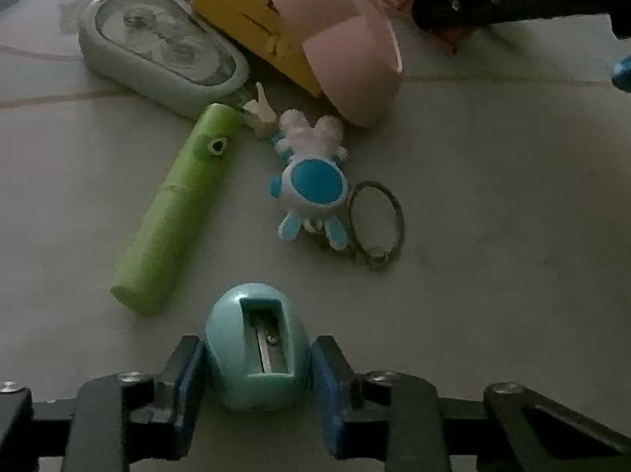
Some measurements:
Prompt: Pulling the green tube toward the side edge of the photo it's farthest from: right or left?
Response: right

Prompt: If the green tube were pushed a little toward the right edge of the frame, would it get farther from the centre?
Response: no

